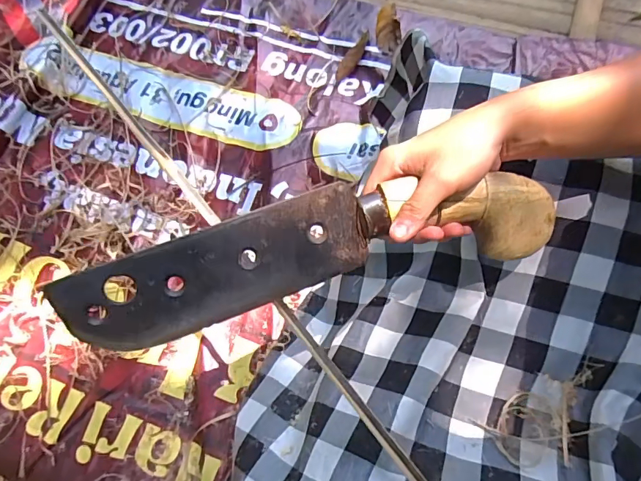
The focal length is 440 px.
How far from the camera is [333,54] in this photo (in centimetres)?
73.7

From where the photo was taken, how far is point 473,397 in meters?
0.386

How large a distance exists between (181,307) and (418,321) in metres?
0.222

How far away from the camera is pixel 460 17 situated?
0.741 metres

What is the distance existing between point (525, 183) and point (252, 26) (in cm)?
62.6

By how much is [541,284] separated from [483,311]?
5.7cm

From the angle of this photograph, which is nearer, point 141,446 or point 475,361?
point 475,361

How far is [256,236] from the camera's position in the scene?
31.2cm

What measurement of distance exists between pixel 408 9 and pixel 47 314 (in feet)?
2.445

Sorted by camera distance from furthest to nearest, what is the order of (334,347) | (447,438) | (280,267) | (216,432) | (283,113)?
(283,113)
(216,432)
(334,347)
(447,438)
(280,267)

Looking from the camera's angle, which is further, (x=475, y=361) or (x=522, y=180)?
(x=475, y=361)

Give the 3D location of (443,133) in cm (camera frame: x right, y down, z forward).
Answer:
(9.3, -8.0, 32.5)

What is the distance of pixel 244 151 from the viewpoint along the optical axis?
683mm

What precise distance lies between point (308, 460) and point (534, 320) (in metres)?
0.234

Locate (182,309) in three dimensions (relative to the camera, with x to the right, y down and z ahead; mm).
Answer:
(-97, 48, 312)

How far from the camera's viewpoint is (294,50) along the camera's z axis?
2.493 feet

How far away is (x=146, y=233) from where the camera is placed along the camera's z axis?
65.6 cm

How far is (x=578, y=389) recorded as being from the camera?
377 millimetres

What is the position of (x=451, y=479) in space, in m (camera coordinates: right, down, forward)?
(0.106, 0.193, 0.350)

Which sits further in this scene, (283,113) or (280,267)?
(283,113)

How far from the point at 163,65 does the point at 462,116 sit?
619 millimetres

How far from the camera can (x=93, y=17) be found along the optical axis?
0.830 m

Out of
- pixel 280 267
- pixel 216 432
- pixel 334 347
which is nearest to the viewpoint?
pixel 280 267
